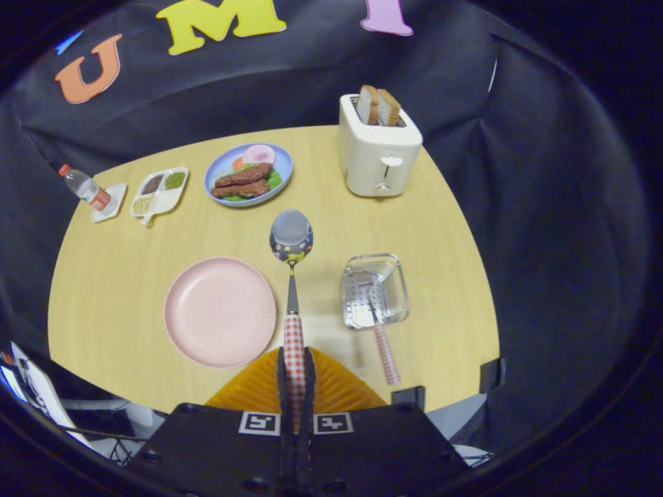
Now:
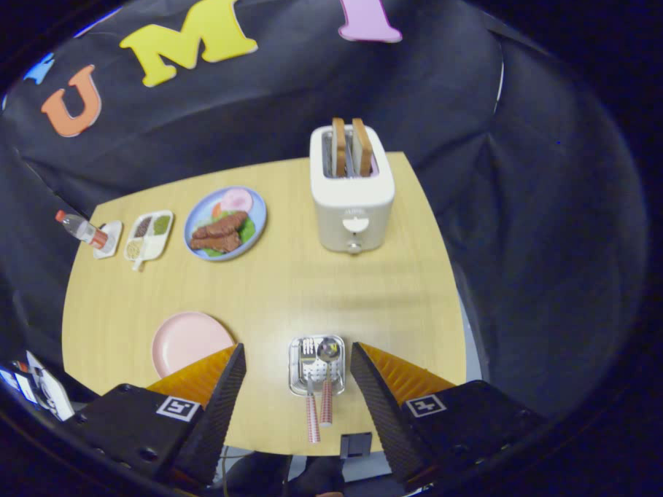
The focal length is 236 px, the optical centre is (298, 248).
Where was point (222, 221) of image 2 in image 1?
[247, 170]
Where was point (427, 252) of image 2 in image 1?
[440, 202]
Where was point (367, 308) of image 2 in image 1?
[399, 247]
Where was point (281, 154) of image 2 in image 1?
[296, 122]
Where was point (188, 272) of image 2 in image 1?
[208, 220]
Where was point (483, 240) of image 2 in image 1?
[477, 212]
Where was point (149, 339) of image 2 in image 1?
[158, 298]
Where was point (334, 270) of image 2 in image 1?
[363, 214]
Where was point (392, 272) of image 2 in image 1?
[415, 216]
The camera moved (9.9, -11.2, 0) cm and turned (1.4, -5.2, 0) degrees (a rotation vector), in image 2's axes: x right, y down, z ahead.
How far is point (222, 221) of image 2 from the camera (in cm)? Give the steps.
In image 1: (247, 170)
Lens distortion: too large to triangulate
Estimated depth ~ 48.7 cm
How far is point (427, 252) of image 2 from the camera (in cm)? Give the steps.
In image 1: (440, 202)
Lens distortion: too large to triangulate
Estimated depth ~ 40.7 cm
